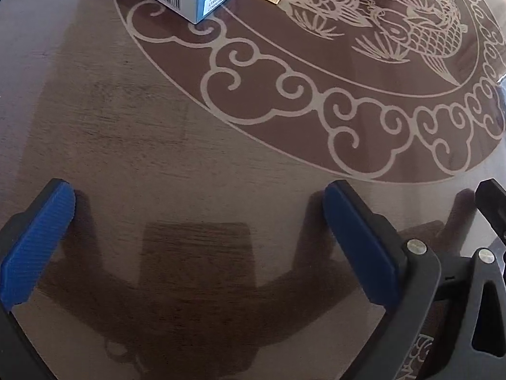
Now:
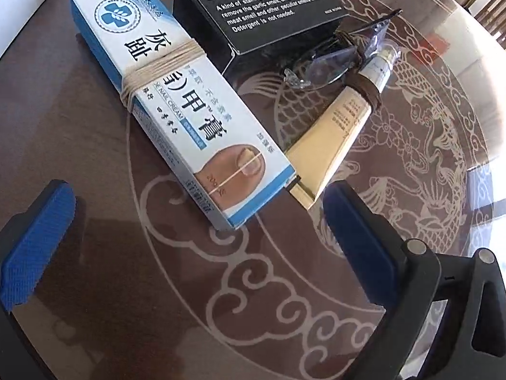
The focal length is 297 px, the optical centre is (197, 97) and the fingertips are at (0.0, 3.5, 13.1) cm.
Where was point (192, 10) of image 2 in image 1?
out of view
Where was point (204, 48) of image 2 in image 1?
out of view
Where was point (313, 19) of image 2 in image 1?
out of view
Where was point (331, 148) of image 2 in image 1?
out of view
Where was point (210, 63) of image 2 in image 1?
out of view
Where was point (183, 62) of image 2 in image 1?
out of view
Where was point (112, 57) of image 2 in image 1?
out of view
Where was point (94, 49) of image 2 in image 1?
out of view
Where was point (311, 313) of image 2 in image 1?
[317, 88]
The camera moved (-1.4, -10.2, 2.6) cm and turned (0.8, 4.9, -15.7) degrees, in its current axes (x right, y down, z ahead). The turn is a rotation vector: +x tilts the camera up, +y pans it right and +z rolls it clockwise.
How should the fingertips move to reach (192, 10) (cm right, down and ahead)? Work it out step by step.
Same point in image 1: out of view, so can't triangulate
Depth by eye ≈ 16.1 cm
Right of the camera = (x - centre x) · depth / focal length = (192 - 197) · 16.1 / 297 = -0.3 cm
Down from the camera = (y - centre y) · depth / focal length = (10 - 97) · 16.1 / 297 = -4.7 cm
Offset = (right, down, depth) - fingertips = (-0.3, -4.7, 16.1) - (0.0, 3.5, 13.1) = (-0.3, -8.2, 3.0) cm
Between the fingers? no
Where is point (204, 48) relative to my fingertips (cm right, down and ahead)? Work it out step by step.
Same point in image 1: out of view, so can't triangulate
Depth by eye ≈ 16.5 cm
Right of the camera = (x - centre x) · depth / focal length = (204 - 197) · 16.5 / 297 = 0.4 cm
Down from the camera = (y - centre y) · depth / focal length = (48 - 97) · 16.5 / 297 = -2.7 cm
Offset = (right, down, depth) - fingertips = (0.4, -2.7, 16.5) - (0.0, 3.5, 13.1) = (0.4, -6.2, 3.4) cm
Between the fingers? no
